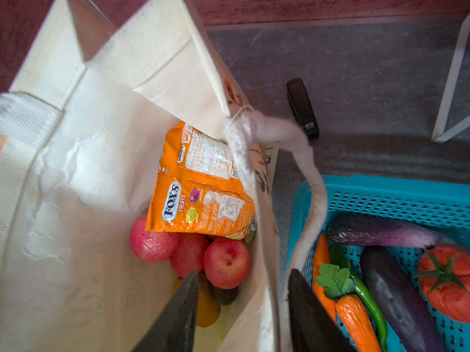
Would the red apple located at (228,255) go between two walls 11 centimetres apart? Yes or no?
yes
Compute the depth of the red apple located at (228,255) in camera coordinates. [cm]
26.4
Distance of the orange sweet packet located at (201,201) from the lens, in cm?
24.2
